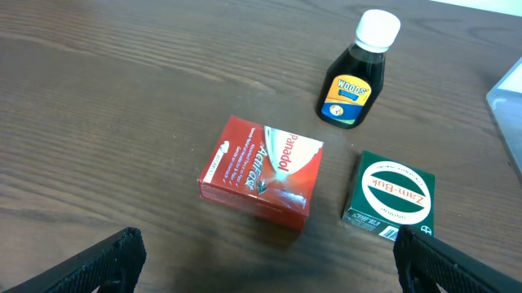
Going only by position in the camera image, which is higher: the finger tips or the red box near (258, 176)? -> The red box near (258, 176)
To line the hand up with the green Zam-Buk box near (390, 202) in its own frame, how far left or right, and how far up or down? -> 10.1 cm right, then 5.8 cm down
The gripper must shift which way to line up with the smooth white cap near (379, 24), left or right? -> Right
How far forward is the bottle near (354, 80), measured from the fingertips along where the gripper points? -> 16.6 cm
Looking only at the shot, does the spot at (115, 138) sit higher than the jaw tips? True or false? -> True
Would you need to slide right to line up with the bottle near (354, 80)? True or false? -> True
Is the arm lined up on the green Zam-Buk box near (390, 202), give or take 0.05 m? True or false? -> False
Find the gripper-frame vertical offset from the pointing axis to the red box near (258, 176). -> 3.8 cm down
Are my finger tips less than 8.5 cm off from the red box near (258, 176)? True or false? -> False
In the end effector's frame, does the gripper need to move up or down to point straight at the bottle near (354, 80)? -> Up
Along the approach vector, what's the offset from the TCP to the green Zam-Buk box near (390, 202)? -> 9.6 cm
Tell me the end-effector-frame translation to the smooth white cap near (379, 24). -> 9.0 cm right, then 6.8 cm up, then 15.4 cm forward
